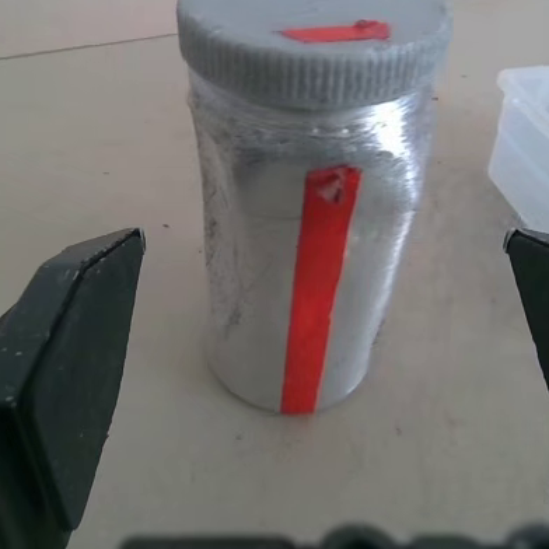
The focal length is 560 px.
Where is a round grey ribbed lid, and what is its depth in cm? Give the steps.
Position in the image: (235, 6)
Edges: (178, 30), (450, 30)
Span in pixels = 450 - 178 = 272 px
Physical span ≈ 4.8 cm
Distance from the camera = focal length · physical span / span in pixels = 560 · 4.8 / 272 = 9.9 cm
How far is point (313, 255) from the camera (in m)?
0.114
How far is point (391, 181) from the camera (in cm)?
10.8
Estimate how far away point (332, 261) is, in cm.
11.6
